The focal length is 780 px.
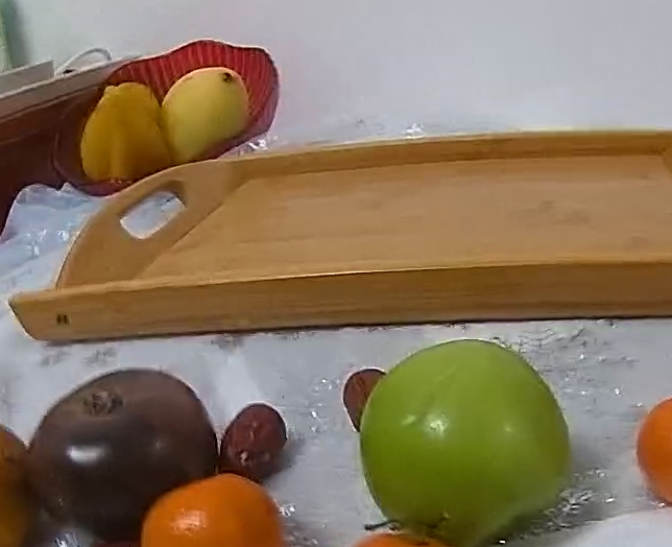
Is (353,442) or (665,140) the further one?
(665,140)

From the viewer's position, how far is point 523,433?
0.186 metres

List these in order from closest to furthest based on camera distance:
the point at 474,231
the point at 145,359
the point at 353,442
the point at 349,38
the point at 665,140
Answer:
1. the point at 353,442
2. the point at 145,359
3. the point at 474,231
4. the point at 665,140
5. the point at 349,38

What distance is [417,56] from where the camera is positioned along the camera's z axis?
0.817m

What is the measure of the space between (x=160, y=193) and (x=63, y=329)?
19.1 centimetres

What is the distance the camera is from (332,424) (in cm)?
27.2

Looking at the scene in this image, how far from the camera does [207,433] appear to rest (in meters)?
0.239

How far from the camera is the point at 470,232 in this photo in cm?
39.8

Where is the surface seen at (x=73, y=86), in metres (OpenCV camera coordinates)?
(-0.279, -0.207, 0.785)

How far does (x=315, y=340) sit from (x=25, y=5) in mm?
851

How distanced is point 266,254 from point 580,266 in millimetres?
177

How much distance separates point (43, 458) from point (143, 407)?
0.121 feet

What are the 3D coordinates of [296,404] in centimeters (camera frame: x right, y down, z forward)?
(-1.5, 4.9, 28.8)

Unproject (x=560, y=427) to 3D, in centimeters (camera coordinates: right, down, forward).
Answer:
(5.9, 3.9, 19.5)

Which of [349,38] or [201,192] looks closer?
[201,192]

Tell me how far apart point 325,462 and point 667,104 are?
64.1 centimetres

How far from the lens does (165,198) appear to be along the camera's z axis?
0.535 metres

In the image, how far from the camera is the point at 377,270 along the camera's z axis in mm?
315

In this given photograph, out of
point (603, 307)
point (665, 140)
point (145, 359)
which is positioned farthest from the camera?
point (665, 140)

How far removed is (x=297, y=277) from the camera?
32.4cm

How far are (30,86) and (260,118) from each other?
250 mm

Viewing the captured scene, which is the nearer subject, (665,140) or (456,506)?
(456,506)

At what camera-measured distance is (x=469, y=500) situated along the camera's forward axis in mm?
181
